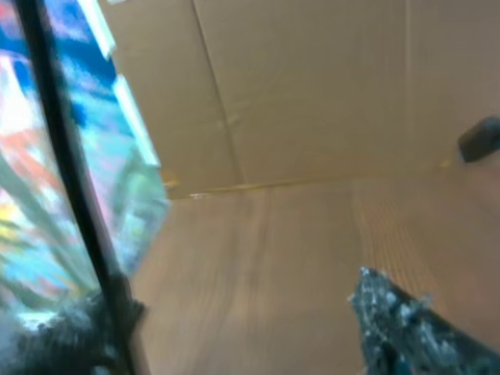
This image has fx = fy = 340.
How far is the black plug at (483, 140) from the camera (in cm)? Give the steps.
True size ≈ 6.7 cm
Opposite edges: (476, 125), (490, 153)
Apparent size = √((490 - 476)² + (153 - 125)²) = 31 px
Depth = focal length × true size / apparent size = 340 × 6.7 / 31 = 73.5 cm
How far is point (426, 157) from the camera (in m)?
0.738
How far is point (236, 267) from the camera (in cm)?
62.4
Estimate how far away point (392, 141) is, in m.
0.732
